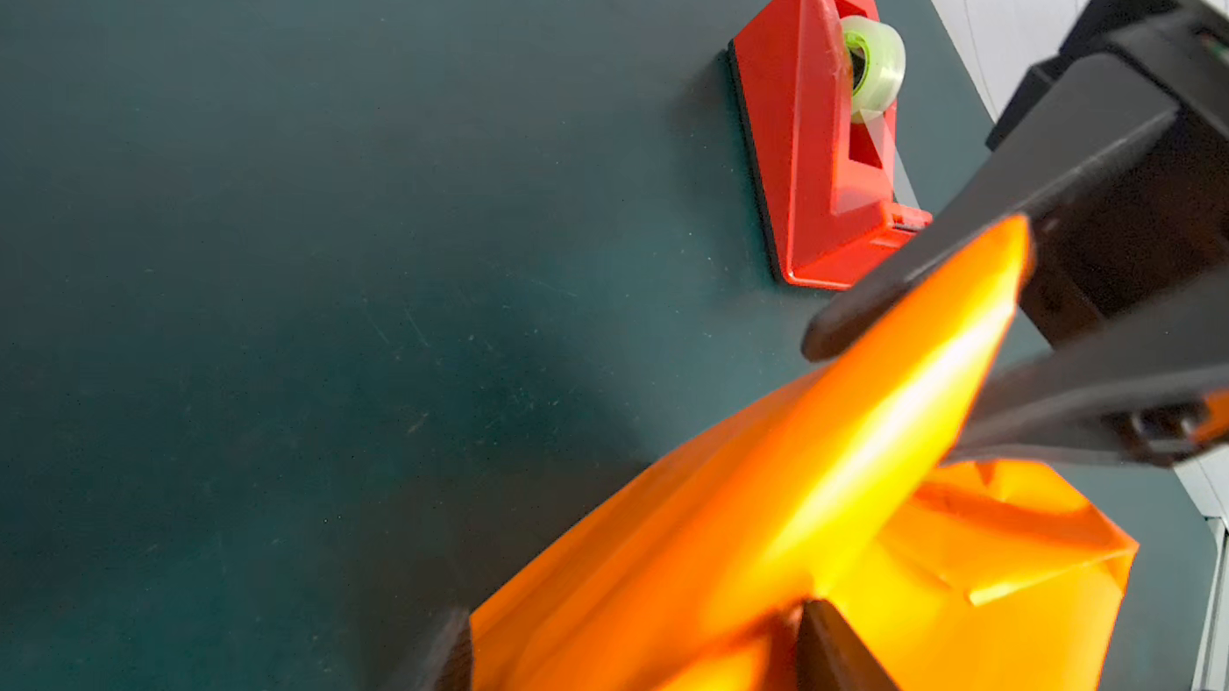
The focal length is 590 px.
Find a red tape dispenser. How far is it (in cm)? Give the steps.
Position in the image: (819, 59)
Endpoints: (749, 144), (895, 114)
Apparent size = √((895 - 749)² + (144 - 114)²) = 149 px
True size ≈ 7.7 cm
Depth = focal length · true size / apparent size = 590 · 7.7 / 149 = 30.5 cm
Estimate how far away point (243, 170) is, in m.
0.19
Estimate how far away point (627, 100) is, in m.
0.29
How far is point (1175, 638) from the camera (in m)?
0.46
